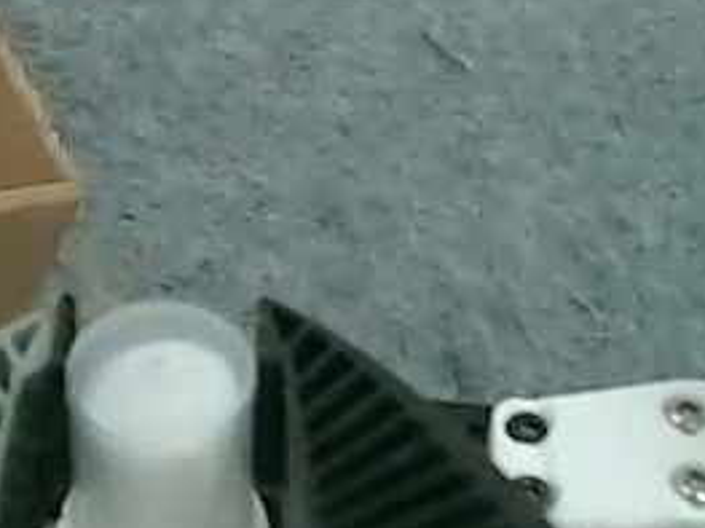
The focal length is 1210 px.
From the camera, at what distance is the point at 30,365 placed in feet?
0.372

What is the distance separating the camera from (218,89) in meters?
0.394

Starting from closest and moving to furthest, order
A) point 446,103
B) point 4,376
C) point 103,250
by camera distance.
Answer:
1. point 4,376
2. point 103,250
3. point 446,103

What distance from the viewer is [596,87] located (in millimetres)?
503

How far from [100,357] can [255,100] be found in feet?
0.949

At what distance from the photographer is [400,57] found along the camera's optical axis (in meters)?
0.454

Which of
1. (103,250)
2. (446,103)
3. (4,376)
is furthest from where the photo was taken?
(446,103)

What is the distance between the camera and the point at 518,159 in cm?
44.3

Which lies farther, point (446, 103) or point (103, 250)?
point (446, 103)

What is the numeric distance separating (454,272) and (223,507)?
26.4 centimetres

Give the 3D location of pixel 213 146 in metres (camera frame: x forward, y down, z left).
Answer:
(0.373, -0.036, 0.043)

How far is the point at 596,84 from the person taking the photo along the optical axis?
0.503 m

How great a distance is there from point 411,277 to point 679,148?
175 mm

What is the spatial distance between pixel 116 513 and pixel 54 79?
0.870ft

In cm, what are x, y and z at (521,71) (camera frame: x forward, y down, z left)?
(48.6, -7.7, -6.7)

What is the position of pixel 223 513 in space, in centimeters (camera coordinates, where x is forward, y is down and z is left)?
(12.5, 2.5, 1.3)

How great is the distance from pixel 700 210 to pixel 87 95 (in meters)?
0.240

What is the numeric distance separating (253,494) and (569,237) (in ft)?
1.016

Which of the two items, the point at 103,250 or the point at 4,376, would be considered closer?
the point at 4,376

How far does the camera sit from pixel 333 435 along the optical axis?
0.106m

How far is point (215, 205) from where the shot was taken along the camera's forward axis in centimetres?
35.6

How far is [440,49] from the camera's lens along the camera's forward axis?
1.542ft
